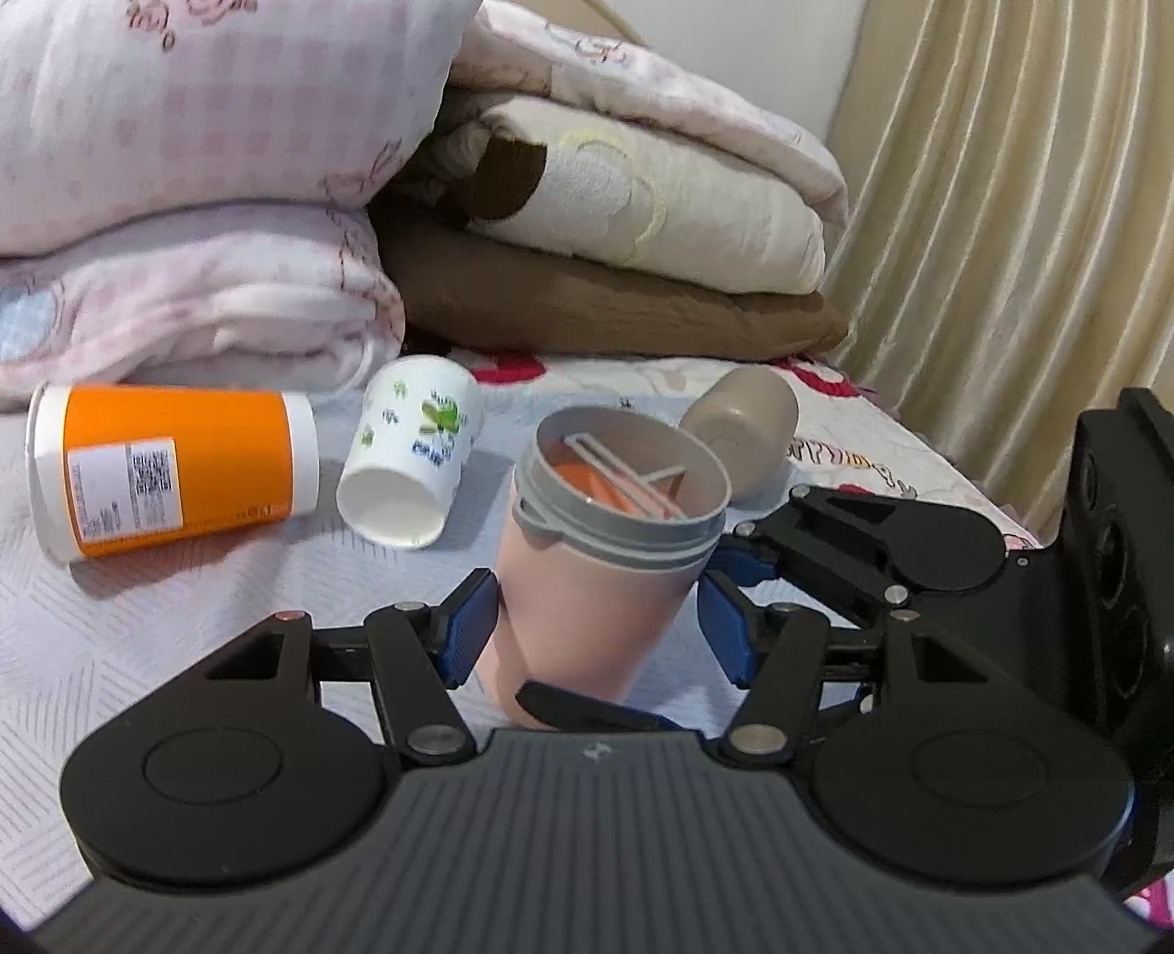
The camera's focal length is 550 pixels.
Should the photographer's focus distance for the pink cup at pixel (596, 577) be set farther or nearer compared with that for the small white cup at pixel (422, 419)?

nearer

Is the claim 'the small white cup at pixel (422, 419) is nearer the camera than the pink cup at pixel (596, 577)' true?

no

Because of the orange cup at pixel (128, 468), which side of the frame is the safe lane, left or right?

right

Loading items starting from the right side of the image, is the orange cup at pixel (128, 468) loaded before or after the small white cup at pixel (422, 419)?

after

